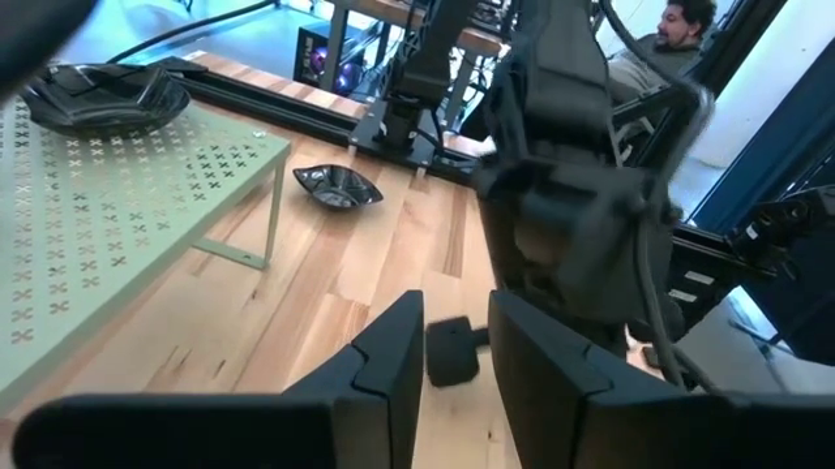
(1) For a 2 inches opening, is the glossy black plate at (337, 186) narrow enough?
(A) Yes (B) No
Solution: B
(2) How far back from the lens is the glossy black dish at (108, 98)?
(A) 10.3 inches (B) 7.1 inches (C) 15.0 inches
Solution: A
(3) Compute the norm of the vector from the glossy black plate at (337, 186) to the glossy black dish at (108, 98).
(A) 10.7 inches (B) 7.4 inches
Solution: A
